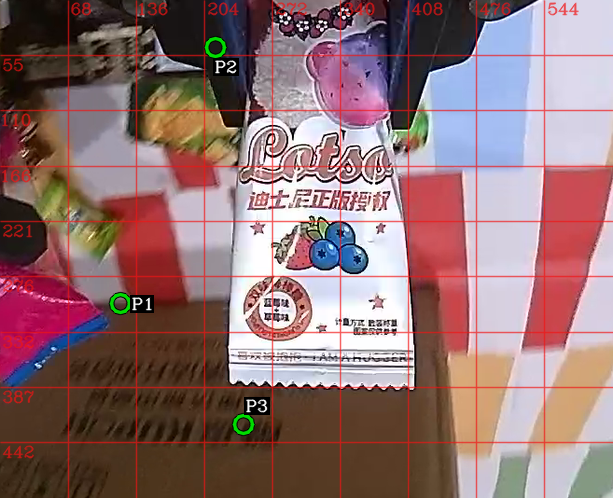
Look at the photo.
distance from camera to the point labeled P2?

Approx. 90 mm

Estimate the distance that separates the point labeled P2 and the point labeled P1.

Approx. 249 mm

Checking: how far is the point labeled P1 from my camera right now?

Approx. 313 mm

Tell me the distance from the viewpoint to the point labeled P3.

Approx. 227 mm

